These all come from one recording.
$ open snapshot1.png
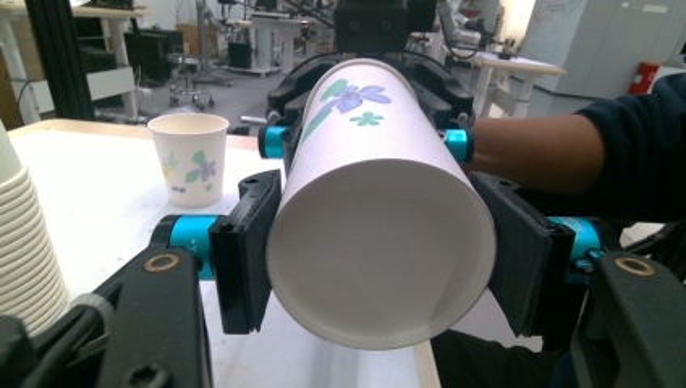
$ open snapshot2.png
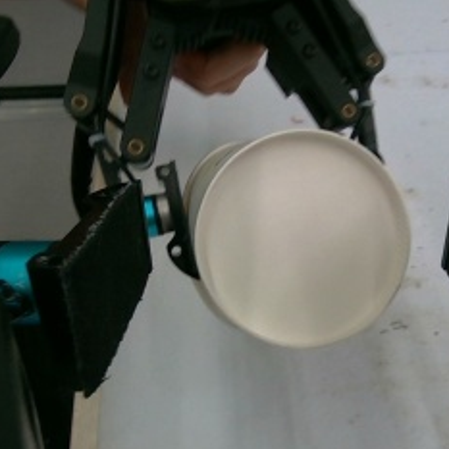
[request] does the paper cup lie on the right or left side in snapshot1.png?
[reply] left
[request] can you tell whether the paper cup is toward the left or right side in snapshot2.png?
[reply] right
